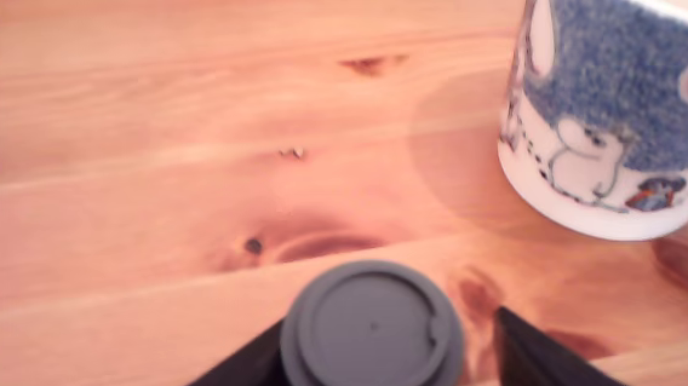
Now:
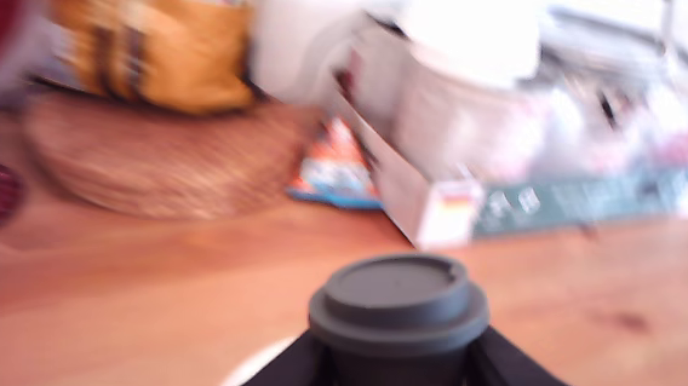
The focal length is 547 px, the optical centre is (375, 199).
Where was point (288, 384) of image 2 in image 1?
on the gripper
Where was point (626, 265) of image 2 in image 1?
out of view
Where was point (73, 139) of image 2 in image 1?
out of view
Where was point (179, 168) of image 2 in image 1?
out of view
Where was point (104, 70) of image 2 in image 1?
out of view
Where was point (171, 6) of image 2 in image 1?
out of view
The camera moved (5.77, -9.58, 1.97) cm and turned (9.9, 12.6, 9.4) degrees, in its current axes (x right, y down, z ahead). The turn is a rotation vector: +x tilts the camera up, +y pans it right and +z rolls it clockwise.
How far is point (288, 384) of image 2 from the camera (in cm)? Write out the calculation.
Same point in image 1: it moves with the camera, so can't triangulate
Depth by eye ≈ 9.5 cm
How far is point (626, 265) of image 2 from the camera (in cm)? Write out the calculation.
Same point in image 1: out of view, so can't triangulate
Depth by eye ≈ 29.9 cm
